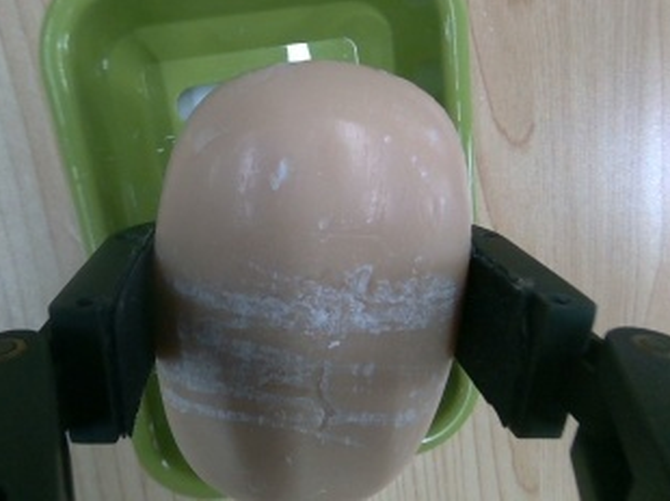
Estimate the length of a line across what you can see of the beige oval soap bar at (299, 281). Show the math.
Physical span ≈ 4.9 cm
Opposite edges: (158, 281), (463, 281)
Apparent span = 463 - 158 = 305 px
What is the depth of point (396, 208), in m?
0.066
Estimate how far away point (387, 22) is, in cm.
11.3
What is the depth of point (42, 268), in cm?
13.4
